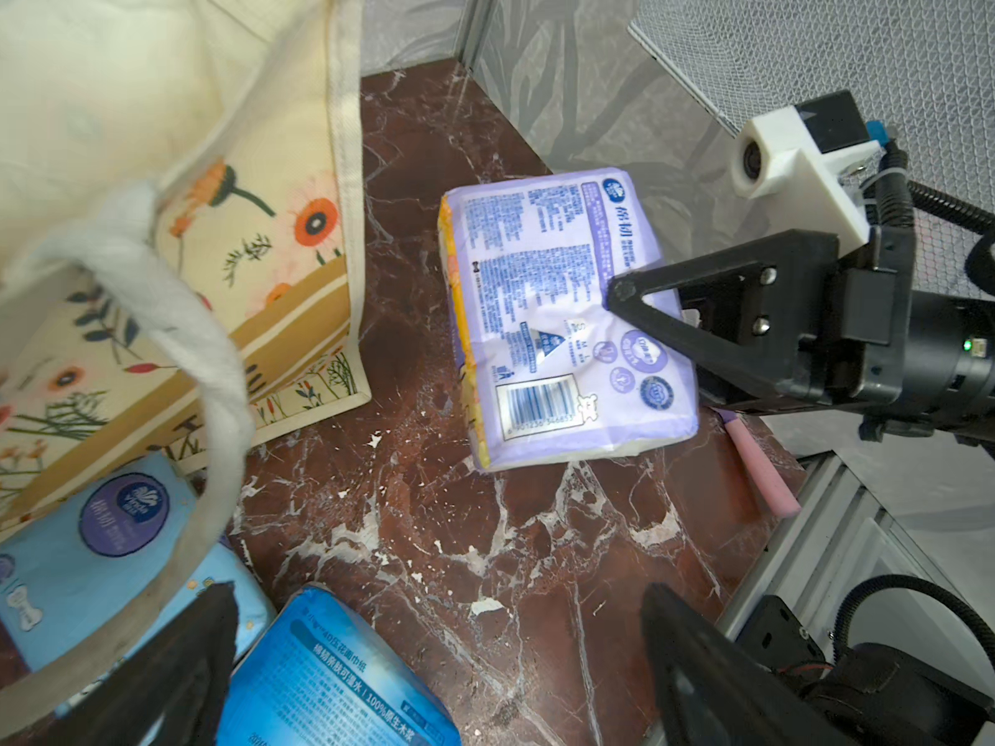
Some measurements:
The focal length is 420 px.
Question: Using clock directions with 12 straight ahead, is the bright blue pack at (x=323, y=687) nearer 3 o'clock or 9 o'clock for someone behind the camera facing the same way? Return JSON.
Answer: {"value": "9 o'clock"}

Question: If this shot were printed on clear film and looked at from the back, would the bright blue pack at (x=323, y=687) appear on the right or left of the lilac tissue pack at (x=576, y=390)? Return JSON.
Answer: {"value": "right"}

Question: If a scanner read this picture from top to bottom, which of the bright blue pack at (x=323, y=687) or the lilac tissue pack at (x=576, y=390) would get scanned first? Return JSON.
Answer: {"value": "the lilac tissue pack"}

